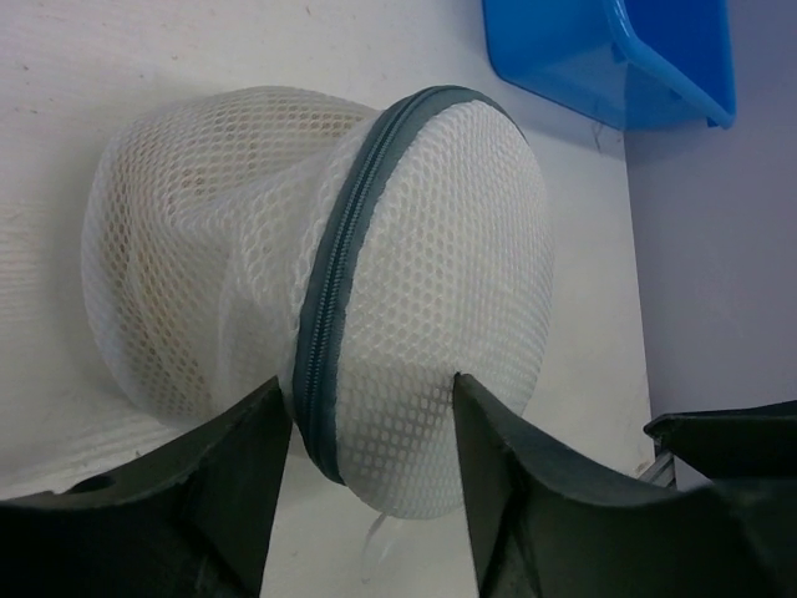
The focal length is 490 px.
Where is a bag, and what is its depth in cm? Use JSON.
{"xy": [346, 249], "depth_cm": 12.0}
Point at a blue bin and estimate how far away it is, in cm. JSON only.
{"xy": [629, 62], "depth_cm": 37.1}
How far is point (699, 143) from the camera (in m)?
0.649
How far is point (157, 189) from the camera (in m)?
0.150
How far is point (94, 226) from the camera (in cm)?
16.2
